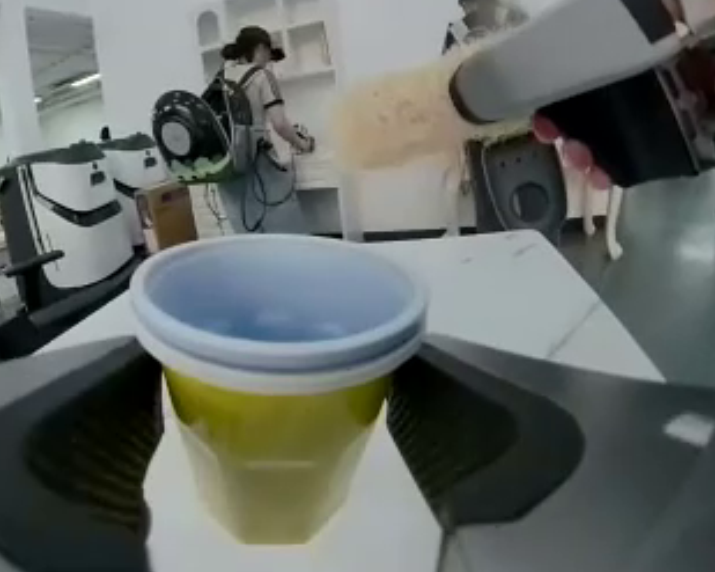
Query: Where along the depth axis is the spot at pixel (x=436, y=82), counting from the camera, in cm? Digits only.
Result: 12
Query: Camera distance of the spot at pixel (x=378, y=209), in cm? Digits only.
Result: 244
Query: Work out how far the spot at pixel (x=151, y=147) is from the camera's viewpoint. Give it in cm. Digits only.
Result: 222
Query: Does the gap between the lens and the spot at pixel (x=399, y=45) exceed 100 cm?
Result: yes
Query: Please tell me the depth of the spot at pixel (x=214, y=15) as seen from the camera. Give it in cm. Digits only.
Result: 172
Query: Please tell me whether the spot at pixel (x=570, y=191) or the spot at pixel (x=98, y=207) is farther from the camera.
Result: spot at pixel (x=570, y=191)
